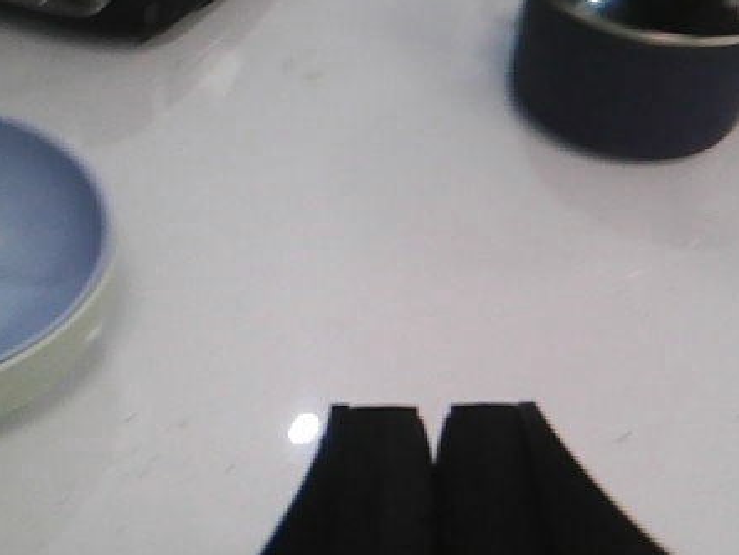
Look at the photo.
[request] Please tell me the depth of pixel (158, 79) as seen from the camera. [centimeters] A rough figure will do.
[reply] approx. 56 centimeters
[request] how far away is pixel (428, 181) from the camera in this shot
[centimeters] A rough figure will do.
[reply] approx. 50 centimeters
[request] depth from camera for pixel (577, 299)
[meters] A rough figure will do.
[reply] approx. 0.44 meters
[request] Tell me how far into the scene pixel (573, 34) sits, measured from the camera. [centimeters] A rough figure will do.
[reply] approx. 47 centimeters
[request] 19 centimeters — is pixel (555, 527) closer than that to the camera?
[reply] yes
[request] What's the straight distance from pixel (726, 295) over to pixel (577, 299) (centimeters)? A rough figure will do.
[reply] approx. 8 centimeters
